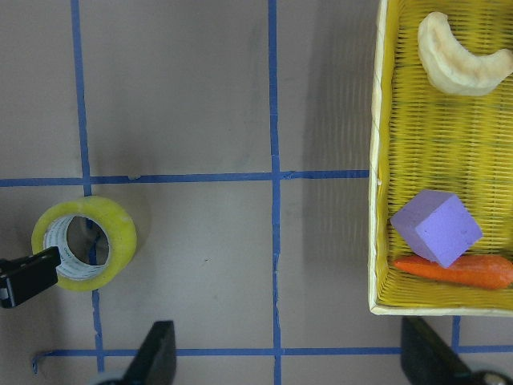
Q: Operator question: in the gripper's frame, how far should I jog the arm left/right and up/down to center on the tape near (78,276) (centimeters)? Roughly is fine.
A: 24 to the left / 8 down
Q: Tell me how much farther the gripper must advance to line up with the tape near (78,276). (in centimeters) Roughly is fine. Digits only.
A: 29
